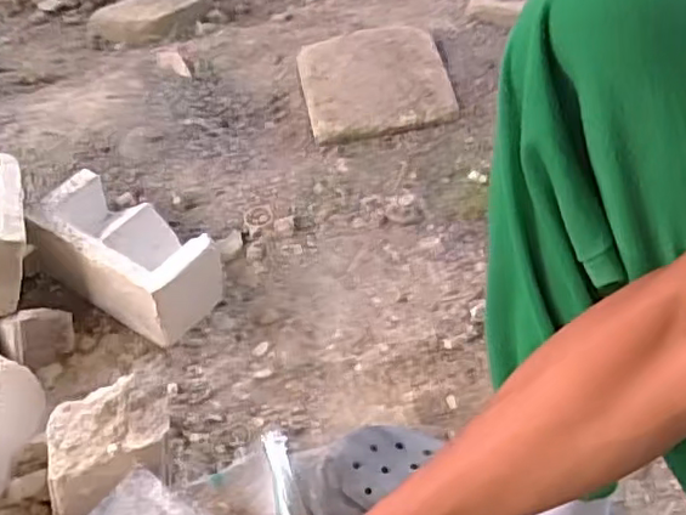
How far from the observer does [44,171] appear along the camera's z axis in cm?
94.2

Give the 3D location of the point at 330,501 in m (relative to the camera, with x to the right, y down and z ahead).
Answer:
(-0.010, 0.206, 0.613)

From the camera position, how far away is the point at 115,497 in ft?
2.00

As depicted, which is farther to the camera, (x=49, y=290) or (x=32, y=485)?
(x=49, y=290)

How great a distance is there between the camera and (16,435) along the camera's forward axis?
67.5 centimetres

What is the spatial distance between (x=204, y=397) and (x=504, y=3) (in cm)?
74.6

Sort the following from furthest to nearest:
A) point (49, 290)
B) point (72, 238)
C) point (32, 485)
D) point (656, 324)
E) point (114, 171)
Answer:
point (114, 171)
point (49, 290)
point (72, 238)
point (32, 485)
point (656, 324)

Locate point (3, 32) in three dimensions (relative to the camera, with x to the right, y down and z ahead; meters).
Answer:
(-0.720, -0.477, 1.516)

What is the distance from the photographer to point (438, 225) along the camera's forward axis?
893mm

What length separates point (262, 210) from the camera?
0.90m

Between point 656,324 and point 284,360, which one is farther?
point 284,360

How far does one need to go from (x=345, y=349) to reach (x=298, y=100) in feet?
1.34

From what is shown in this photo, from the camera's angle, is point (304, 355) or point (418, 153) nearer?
point (304, 355)

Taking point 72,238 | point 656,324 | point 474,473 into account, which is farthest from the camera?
point 72,238

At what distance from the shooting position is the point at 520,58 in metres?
0.40

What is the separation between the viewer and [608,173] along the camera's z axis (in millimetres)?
383

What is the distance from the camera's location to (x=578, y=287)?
418 mm

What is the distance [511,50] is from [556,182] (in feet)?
0.27

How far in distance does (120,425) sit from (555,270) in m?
0.40

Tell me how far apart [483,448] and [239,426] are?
38.2cm

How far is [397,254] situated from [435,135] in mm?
188

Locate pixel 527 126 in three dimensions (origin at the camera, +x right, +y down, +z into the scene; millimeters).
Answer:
(99, -70, 389)

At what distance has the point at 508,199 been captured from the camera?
0.46 meters
